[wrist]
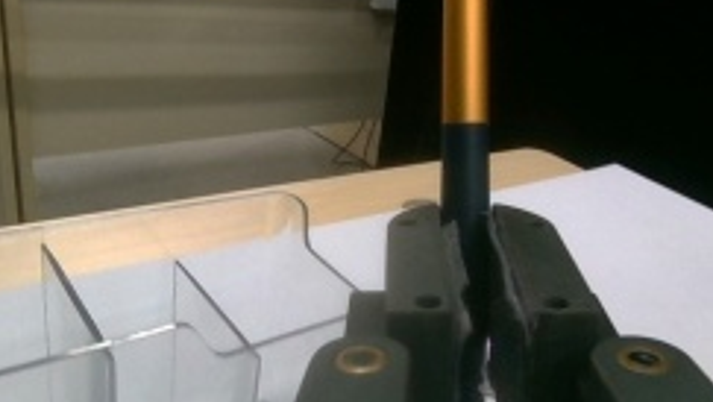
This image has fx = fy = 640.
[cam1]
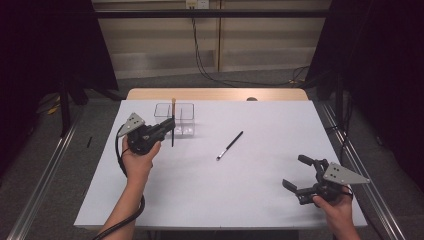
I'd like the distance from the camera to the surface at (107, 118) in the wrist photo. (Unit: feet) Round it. 5ft
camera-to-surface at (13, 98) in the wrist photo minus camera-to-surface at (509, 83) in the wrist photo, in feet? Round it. -1ft
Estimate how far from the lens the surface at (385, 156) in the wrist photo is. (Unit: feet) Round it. 5ft
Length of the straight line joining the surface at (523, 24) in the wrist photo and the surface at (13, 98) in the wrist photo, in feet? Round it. 4ft
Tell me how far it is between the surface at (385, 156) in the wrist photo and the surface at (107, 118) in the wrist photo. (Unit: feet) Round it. 2ft
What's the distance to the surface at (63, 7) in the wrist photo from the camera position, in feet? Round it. 4ft
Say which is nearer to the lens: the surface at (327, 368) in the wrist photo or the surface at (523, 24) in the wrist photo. the surface at (327, 368) in the wrist photo
